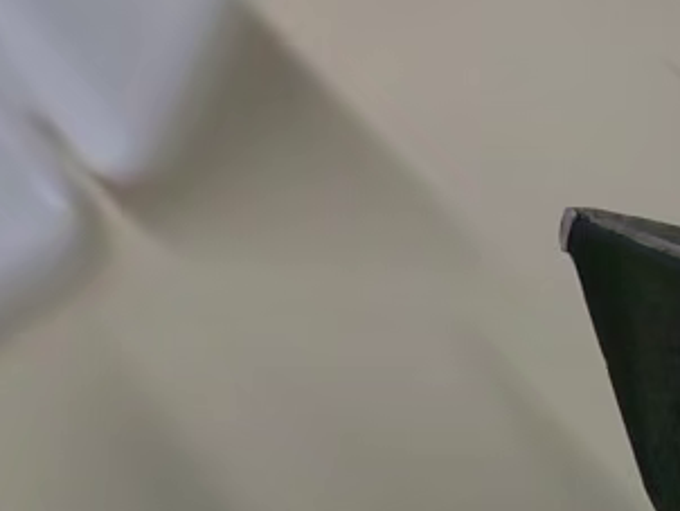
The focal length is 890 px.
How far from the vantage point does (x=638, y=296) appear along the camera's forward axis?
95mm

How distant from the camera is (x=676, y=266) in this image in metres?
0.088

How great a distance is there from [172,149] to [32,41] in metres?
0.045

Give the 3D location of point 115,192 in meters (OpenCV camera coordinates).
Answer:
(-0.056, -0.015, 0.217)

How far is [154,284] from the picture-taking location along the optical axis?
210 mm

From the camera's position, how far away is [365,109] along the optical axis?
0.243 meters

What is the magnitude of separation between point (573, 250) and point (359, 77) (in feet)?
0.484

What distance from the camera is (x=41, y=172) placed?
0.214 metres

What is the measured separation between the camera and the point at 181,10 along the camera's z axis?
17.4 centimetres

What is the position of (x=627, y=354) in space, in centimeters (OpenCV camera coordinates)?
(2.9, 1.0, 9.9)

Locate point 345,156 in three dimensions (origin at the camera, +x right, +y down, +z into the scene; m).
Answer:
(0.001, -0.026, 0.235)

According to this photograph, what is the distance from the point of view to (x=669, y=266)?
0.089 metres

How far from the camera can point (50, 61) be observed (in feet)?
0.692

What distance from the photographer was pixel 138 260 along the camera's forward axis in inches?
8.33
